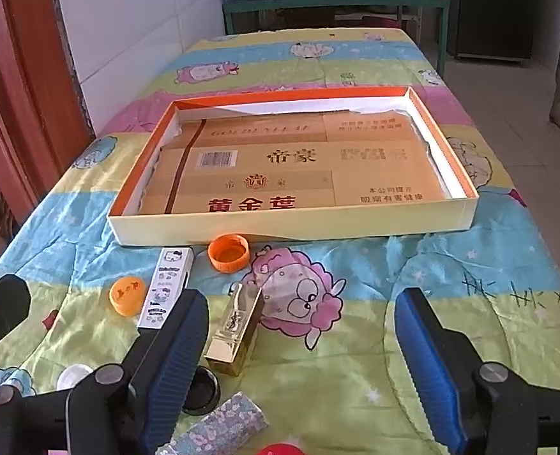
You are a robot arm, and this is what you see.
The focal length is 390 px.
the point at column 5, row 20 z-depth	30.2 cm
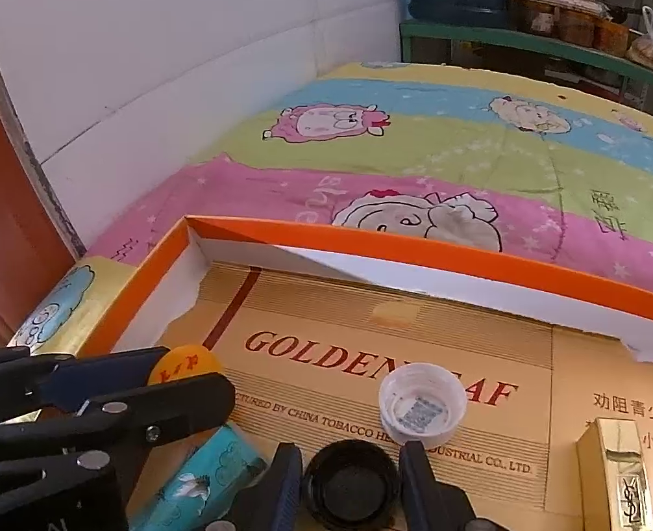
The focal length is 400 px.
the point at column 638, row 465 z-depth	8.6 cm
